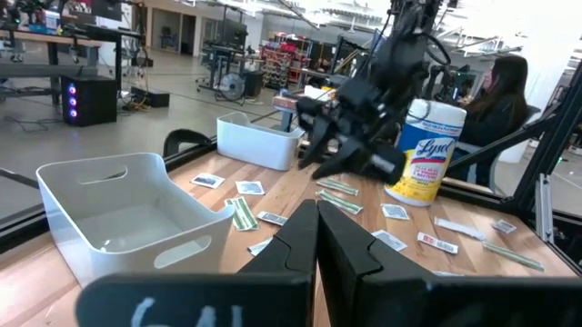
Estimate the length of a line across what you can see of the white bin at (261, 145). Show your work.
Physical size ≈ 18.3 cm
Edges: (217, 130), (294, 150)
Size in pixels = √((294 - 217)² + (150 - 130)²) = 80 px
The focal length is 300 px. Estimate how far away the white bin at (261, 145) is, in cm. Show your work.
Distance = focal length · physical size / size in pixels = 300 · 18.3 / 80 = 68.6 cm
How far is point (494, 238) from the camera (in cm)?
55.6
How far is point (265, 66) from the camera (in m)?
4.61
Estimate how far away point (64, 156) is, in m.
2.35
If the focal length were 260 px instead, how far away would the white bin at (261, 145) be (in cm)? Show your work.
Distance = focal length · physical size / size in pixels = 260 · 18.3 / 80 = 59.5 cm
